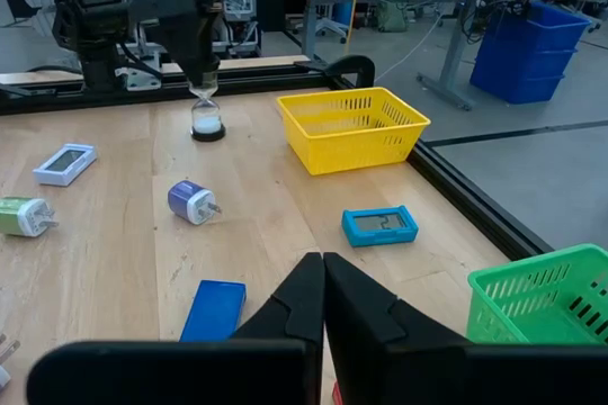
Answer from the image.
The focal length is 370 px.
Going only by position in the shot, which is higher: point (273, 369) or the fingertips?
In the shot, the fingertips appear higher than point (273, 369).
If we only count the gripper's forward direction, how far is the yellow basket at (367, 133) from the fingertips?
302 millimeters in the pointing direction.
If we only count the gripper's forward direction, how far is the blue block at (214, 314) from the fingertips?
113 millimeters in the pointing direction.
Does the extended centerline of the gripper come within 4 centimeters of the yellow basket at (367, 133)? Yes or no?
no
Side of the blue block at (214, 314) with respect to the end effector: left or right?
It's left for the blue block at (214, 314).
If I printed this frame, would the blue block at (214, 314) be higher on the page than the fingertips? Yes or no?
No.
